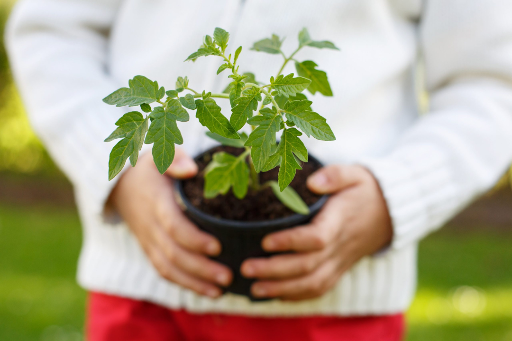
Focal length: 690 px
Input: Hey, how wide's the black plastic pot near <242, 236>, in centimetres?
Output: approximately 11.8cm
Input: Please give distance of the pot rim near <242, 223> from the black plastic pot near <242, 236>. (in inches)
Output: approximately 0.7in
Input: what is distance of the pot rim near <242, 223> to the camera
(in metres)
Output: approximately 0.532m
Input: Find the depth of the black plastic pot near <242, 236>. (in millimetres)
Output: approximately 546mm
